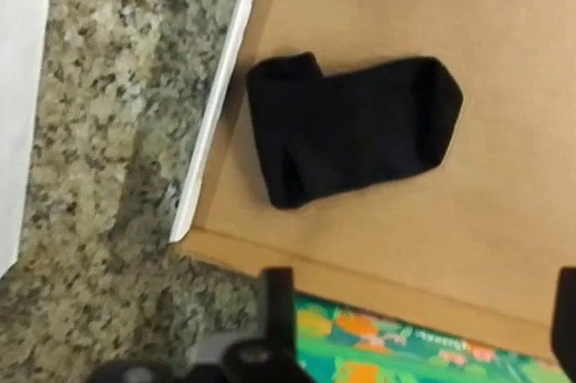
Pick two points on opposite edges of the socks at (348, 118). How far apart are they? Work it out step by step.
Physical size ≈ 14.2 cm
Edge pixels: (254, 140), (461, 93)
Size in the image = √((461 - 254)² + (140 - 93)²) = 212 px
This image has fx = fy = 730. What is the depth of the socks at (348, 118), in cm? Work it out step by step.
Distance from the camera = focal length · physical size / size in the image = 730 · 14.2 / 212 = 48.9 cm
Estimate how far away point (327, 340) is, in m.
0.478
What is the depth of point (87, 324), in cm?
55.5
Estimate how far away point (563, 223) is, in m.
0.536
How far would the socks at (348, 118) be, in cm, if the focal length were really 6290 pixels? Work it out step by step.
Distance from the camera = focal length · physical size / size in the image = 6290 · 14.2 / 212 = 421.3 cm
